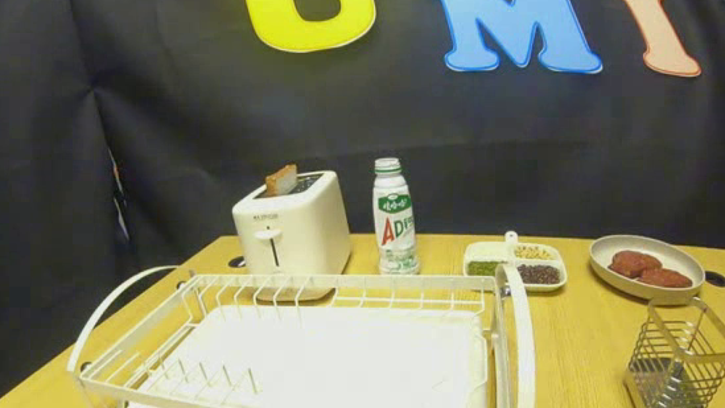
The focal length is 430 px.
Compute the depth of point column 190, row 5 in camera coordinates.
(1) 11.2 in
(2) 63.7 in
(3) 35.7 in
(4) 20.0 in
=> 3
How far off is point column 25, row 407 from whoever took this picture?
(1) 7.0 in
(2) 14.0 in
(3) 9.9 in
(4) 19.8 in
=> 2
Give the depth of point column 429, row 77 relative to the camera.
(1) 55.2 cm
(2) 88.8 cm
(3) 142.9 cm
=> 2
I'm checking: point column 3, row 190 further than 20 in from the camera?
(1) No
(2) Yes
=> 2
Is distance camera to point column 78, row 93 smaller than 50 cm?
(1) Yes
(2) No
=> 2
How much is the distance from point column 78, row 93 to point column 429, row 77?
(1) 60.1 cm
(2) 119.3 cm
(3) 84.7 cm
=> 3
